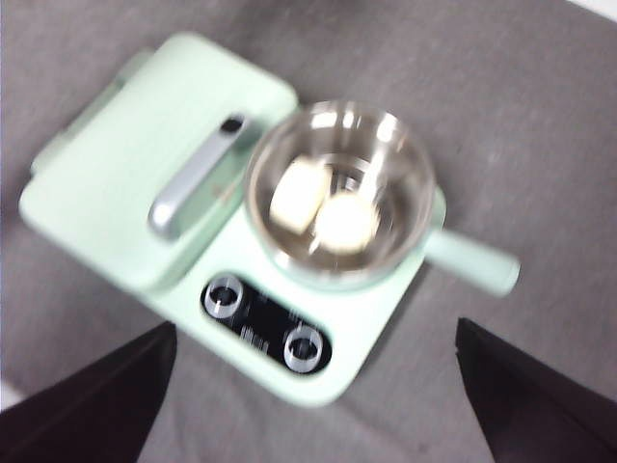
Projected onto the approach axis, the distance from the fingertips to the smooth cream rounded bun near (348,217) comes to 23.7 centimeters.
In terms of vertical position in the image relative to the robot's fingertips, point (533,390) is further down.
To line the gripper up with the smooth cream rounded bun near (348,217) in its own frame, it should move 2.7 centimeters right and 4.9 centimeters down.
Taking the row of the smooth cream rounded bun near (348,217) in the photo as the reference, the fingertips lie below it.
